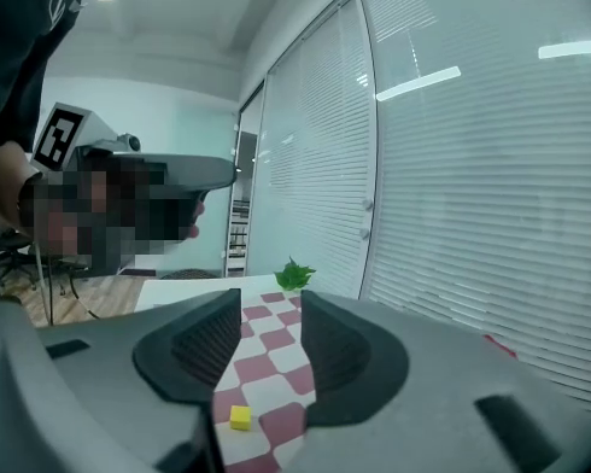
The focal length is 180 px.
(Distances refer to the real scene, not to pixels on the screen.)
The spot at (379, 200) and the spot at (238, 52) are 320 cm apart.
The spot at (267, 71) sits 132 cm from the camera.
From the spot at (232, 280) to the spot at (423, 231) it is 73 cm.
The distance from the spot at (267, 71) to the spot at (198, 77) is 124 cm.
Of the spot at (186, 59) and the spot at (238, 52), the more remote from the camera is the spot at (238, 52).
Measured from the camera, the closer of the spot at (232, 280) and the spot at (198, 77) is the spot at (232, 280).
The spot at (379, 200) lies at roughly 60 cm from the camera.
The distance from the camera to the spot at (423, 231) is 49 cm.
